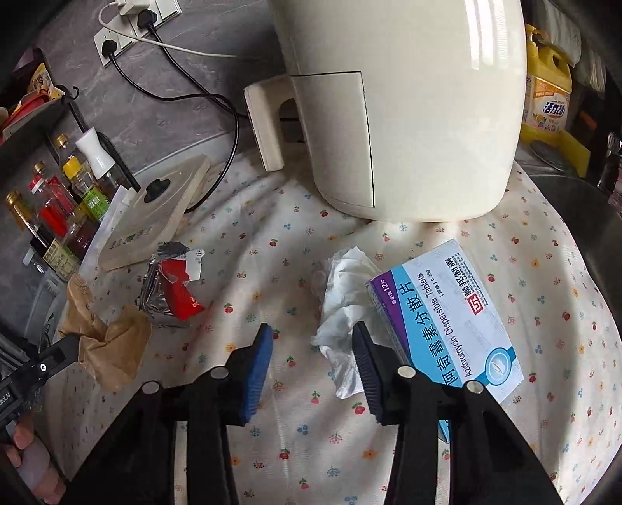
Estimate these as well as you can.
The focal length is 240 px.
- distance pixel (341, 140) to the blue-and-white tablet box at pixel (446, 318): 5 inches
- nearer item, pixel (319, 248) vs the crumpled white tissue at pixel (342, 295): the crumpled white tissue at pixel (342, 295)
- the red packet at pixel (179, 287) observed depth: 7 inches
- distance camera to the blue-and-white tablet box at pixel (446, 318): 4 inches
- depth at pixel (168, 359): 7 inches
